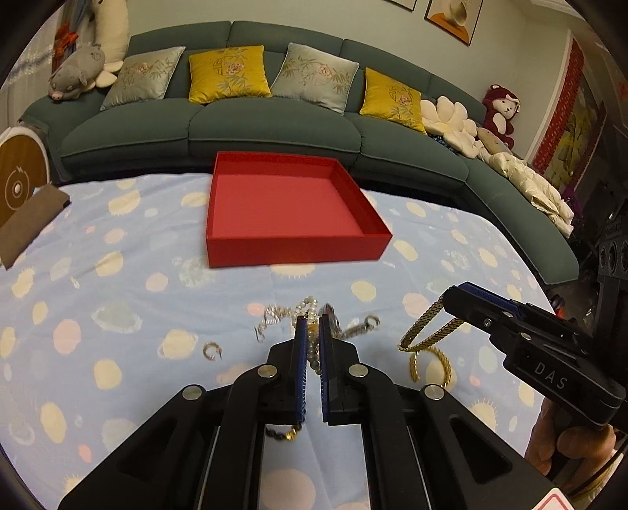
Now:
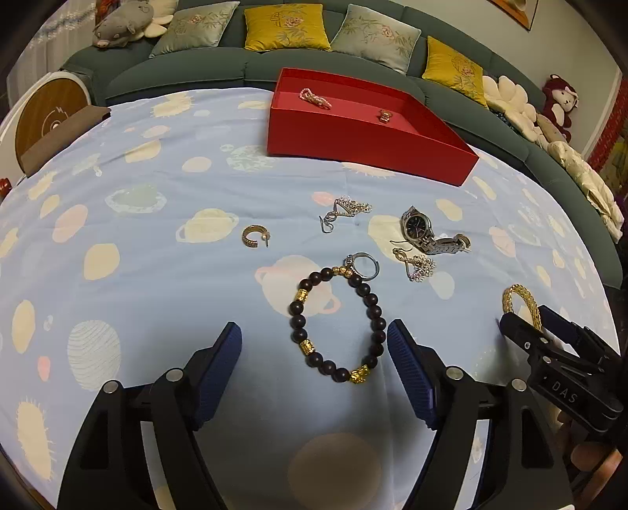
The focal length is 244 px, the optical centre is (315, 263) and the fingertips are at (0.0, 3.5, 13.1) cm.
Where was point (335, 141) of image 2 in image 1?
[262, 252]
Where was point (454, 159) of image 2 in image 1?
[367, 243]
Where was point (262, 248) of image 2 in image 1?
[218, 360]
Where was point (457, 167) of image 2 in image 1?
[372, 247]
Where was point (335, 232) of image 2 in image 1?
[266, 339]
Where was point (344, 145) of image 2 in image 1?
[269, 254]
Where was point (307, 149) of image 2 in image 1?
[241, 261]
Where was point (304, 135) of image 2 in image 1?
[235, 252]
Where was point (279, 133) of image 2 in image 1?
[215, 254]
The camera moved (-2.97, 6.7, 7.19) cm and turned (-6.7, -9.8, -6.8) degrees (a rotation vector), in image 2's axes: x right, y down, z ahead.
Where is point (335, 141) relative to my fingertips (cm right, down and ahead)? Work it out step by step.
In image 1: (262, 252)
Lens distortion: too large to triangulate
Depth by eye ≈ 21.1 cm
Right of the camera ≈ 1.9 cm
Down from the camera ≈ -11.6 cm
From the fingertips = (right, down, depth) − fingertips = (1.9, -11.6, 21.1) − (0.0, 3.5, 13.1) = (1.9, -15.1, 8.0) cm
Is that point where the fingertips would close? no
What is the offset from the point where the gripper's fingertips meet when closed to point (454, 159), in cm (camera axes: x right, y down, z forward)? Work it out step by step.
In image 1: (367, 243)
Lens distortion: too large to triangulate
Depth by eye ≈ 22.6 cm
Right of the camera ≈ 15.8 cm
Down from the camera ≈ -11.8 cm
From the fingertips = (right, down, depth) − fingertips = (15.8, -11.8, 22.6) − (0.0, 3.5, 13.1) = (15.8, -15.3, 9.5) cm
Is that point where the fingertips would close? no
